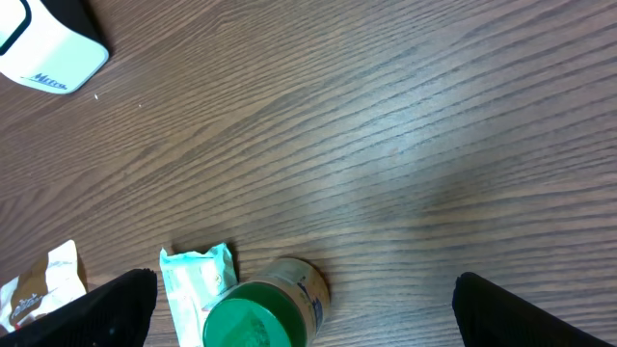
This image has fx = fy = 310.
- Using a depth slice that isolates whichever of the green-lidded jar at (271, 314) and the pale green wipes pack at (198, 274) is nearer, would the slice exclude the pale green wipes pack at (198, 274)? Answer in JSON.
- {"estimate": "yes"}
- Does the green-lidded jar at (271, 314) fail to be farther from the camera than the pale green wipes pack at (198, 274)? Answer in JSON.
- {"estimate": "yes"}
